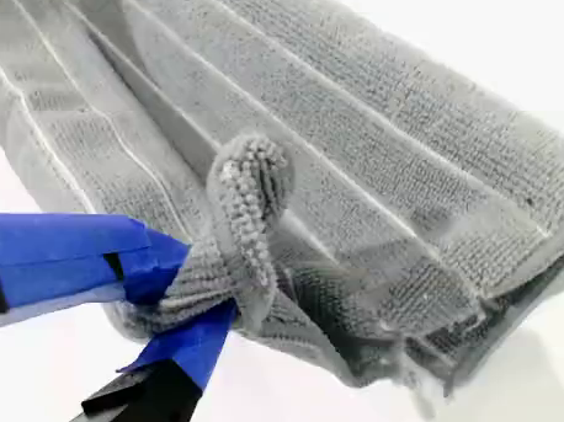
(1) Guess how far the point at 398,417 is from the lens.
(1) 8.1 inches
(2) 21.6 inches
(3) 4.9 inches
(4) 13.2 inches
Solution: (1)
(2) Guess how far the point at 515,343 is from the lens.
(1) 2.9 inches
(2) 6.8 inches
(3) 4.5 inches
(4) 1.9 inches
Solution: (2)
(3) Guess how far the point at 521,51 is from the lens.
(1) 12.9 inches
(2) 6.4 inches
Solution: (2)
